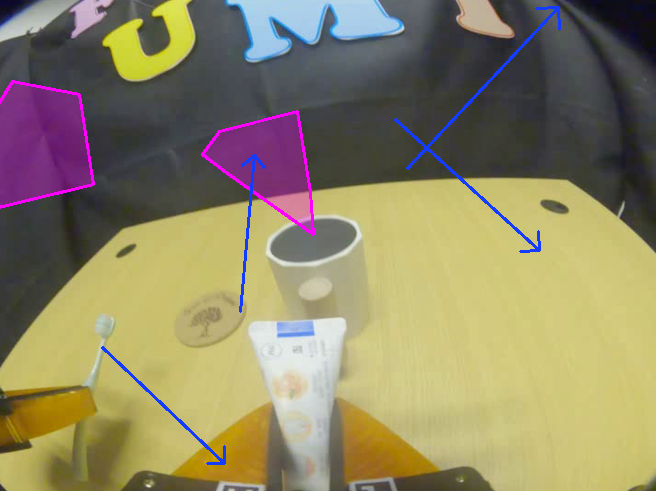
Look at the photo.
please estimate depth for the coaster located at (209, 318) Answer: I'd estimate 11.6 inches.
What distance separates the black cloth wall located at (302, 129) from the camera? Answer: I'd say 23.6 inches.
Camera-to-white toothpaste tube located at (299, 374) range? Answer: Estimated at 4.6 inches.
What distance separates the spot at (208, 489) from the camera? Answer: The depth is 2.0 inches.
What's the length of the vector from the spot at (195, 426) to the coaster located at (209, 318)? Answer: It's about 5.5 inches.
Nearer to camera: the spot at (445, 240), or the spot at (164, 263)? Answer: The spot at (445, 240) sits closer.
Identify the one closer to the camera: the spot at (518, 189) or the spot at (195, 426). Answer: I'd say the spot at (195, 426).
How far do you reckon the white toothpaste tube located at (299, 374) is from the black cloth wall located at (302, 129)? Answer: Just about 23.5 inches.
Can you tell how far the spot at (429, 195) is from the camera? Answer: Looks like 19.4 inches.
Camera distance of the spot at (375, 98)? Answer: 21.1 inches.
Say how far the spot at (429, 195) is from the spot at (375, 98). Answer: Roughly 10.1 inches.
